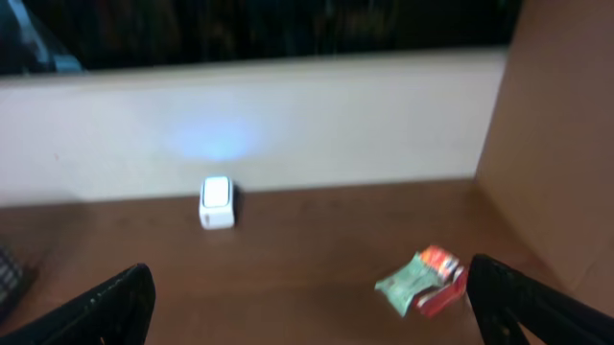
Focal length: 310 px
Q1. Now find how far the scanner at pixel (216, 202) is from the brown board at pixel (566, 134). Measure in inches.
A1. Roughly 31.9 in in a straight line.

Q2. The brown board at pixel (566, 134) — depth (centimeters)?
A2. 61.8 cm from the camera.

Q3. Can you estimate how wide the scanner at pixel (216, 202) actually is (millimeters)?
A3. The scanner at pixel (216, 202): about 95 mm.

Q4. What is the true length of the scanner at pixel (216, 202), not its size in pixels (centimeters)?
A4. Estimated 15.1 cm.

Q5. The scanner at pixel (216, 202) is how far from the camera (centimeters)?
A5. Maybe 84.2 cm.

